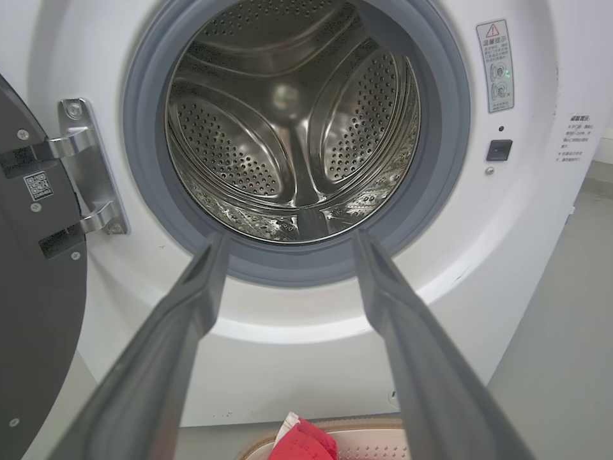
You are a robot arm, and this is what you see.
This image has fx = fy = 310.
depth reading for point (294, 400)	51 centimeters
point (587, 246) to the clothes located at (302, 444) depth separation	60 centimeters
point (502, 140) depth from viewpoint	33 centimeters
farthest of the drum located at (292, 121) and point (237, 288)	The drum located at (292, 121)
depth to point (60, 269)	28 centimeters
